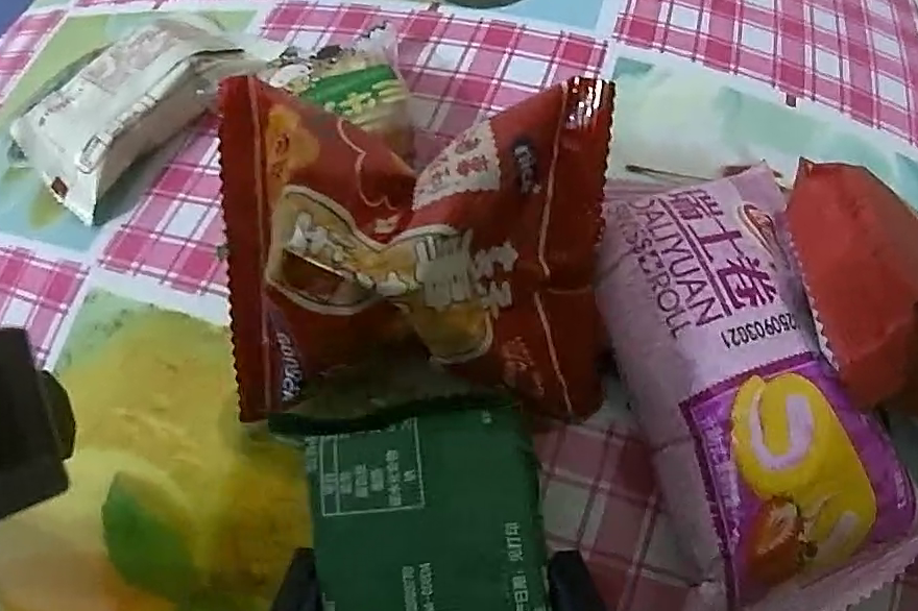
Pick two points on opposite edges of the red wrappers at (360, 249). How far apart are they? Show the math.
Physical size ≈ 7.3 cm
Opposite edges: (226, 249), (597, 249)
Size in pixels = 597 - 226 = 371 px
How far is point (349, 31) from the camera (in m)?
0.194
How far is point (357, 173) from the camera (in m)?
0.114
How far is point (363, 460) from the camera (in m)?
0.115
